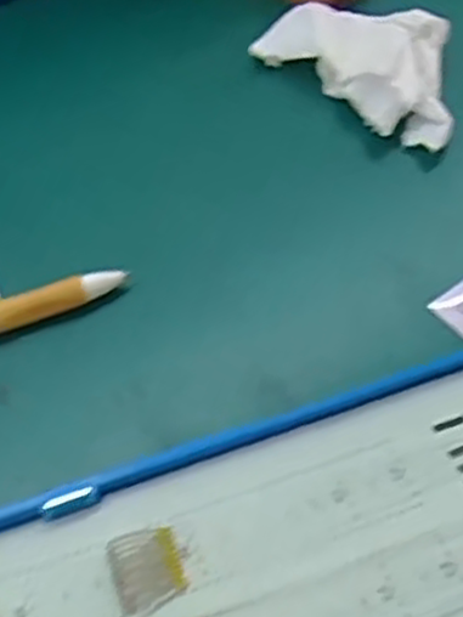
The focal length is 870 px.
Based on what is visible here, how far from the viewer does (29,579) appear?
270 millimetres

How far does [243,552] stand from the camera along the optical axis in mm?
277

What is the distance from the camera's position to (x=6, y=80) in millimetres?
478

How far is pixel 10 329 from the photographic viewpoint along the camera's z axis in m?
0.320

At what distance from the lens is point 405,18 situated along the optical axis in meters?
0.398

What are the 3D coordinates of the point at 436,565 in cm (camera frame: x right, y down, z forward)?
(6.0, 7.4, 27.6)

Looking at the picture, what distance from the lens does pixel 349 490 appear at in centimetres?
28.9

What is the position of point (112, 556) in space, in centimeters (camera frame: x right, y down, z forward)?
(-3.7, 7.4, 27.4)

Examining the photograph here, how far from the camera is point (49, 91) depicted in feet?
1.590

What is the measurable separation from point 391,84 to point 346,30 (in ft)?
0.160

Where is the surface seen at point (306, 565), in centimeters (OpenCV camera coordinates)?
(2.2, 7.6, 27.6)

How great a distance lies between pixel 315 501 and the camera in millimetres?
287

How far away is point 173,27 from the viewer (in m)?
0.455
